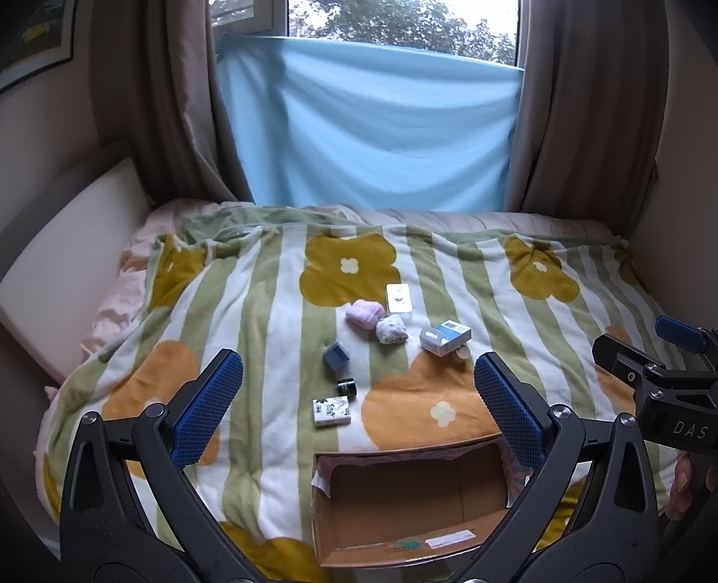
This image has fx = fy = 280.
### camera to the grey sock roll near (391, 329) distance pls
A rough figure will do. Use a full sentence.
From the viewpoint of this photo, the grey sock roll near (391, 329) is 57 centimetres away.

### Am I right that the small black jar near (346, 386) is closer to the camera than the pink sock roll near (365, 312), or not? (Y/N)
Y

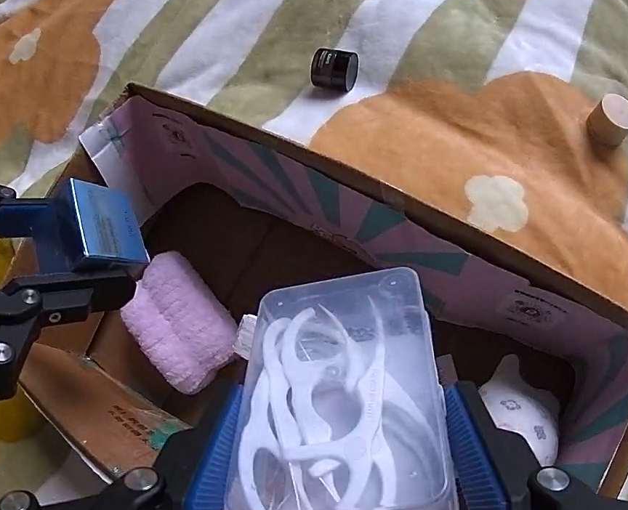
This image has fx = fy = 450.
### camera to the pink towel roll near (179, 324) distance pls
A rough figure will do. Use a full sentence.
From the viewpoint of this photo, the pink towel roll near (179, 324) is 26 centimetres away.

### Am I right that the open cardboard box near (581, 292) is closer to the camera than point (583, 43), or not? (Y/N)
Y

